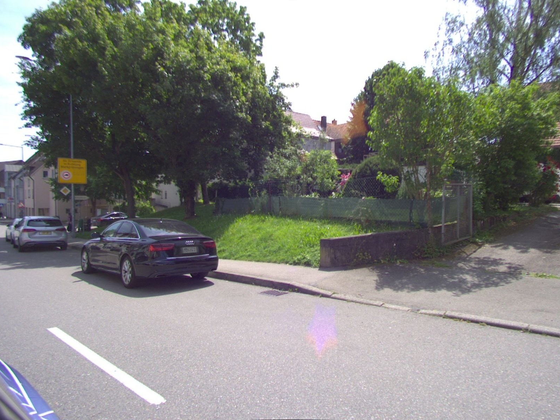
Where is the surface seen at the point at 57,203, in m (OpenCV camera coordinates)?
(-30.77, -0.84, 49.88)

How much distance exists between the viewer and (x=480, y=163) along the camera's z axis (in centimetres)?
1230

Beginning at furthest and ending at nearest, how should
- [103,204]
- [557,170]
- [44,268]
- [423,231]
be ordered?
1. [103,204]
2. [557,170]
3. [44,268]
4. [423,231]

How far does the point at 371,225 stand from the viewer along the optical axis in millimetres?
9709

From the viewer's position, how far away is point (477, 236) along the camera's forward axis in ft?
32.5

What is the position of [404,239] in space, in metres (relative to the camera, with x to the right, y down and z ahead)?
(2.99, 0.68, 8.22)

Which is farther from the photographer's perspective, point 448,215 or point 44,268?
point 44,268

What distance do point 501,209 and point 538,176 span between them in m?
1.82

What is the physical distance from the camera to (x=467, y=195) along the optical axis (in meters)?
9.37

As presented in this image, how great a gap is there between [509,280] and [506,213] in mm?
7878

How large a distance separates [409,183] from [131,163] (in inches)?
891

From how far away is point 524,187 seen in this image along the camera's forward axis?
13.2 m

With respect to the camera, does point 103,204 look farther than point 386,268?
Yes

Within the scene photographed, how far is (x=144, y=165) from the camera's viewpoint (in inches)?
1171

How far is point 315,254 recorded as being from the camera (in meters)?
8.98

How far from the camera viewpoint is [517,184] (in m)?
13.3

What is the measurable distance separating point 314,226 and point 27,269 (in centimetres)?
895

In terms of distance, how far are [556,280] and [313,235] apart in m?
5.72

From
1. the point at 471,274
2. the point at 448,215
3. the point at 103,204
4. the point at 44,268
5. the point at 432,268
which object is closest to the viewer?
the point at 471,274

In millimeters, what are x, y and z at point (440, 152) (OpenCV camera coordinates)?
(4001, -1396, 8509)

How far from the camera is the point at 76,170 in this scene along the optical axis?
2248cm

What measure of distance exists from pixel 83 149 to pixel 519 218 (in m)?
27.6

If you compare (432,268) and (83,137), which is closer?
(432,268)
